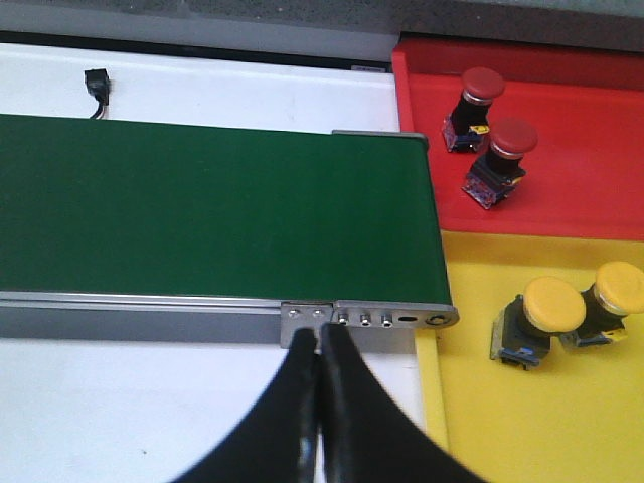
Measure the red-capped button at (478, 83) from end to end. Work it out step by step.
Real size ≈ 3.6 cm
Edges: (463, 83), (504, 83)
Size in the image = 504 − 463 = 41 px
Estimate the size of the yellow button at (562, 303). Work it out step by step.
Real size ≈ 3.6 cm
Edges: (524, 303), (584, 303)
Size in the image = 584 − 524 = 60 px
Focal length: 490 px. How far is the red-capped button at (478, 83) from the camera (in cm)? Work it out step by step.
Depth = focal length × real size / size in the image = 490 × 3.6 / 41 = 43.0 cm
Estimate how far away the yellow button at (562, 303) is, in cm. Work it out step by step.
Depth = focal length × real size / size in the image = 490 × 3.6 / 60 = 29.4 cm
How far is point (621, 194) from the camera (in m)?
0.468
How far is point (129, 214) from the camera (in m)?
0.336
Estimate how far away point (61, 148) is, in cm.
36.4
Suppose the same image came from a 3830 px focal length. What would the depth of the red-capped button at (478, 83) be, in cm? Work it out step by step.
Depth = focal length × real size / size in the image = 3830 × 3.6 / 41 = 336.3 cm
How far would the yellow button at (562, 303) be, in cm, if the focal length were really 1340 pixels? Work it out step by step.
Depth = focal length × real size / size in the image = 1340 × 3.6 / 60 = 80.4 cm
